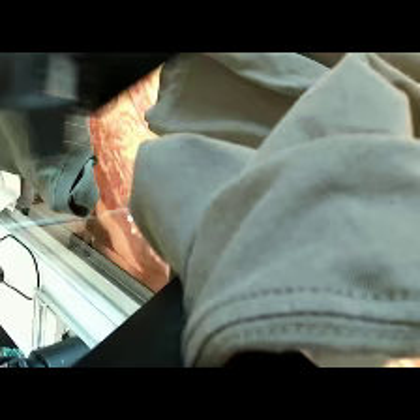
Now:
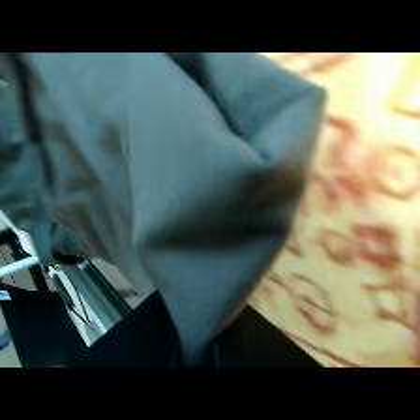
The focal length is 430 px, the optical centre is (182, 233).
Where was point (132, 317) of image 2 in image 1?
on the gripper
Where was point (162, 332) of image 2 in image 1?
on the gripper
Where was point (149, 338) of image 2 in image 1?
on the gripper
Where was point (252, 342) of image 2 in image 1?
on the gripper
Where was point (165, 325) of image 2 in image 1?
on the gripper
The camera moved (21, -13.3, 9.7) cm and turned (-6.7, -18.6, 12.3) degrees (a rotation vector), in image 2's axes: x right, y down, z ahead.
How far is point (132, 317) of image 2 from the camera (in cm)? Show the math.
Same point in image 1: it moves with the camera, so can't triangulate
Estimated depth ≈ 12.3 cm
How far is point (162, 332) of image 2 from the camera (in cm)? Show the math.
Same point in image 1: it moves with the camera, so can't triangulate
Estimated depth ≈ 11.7 cm
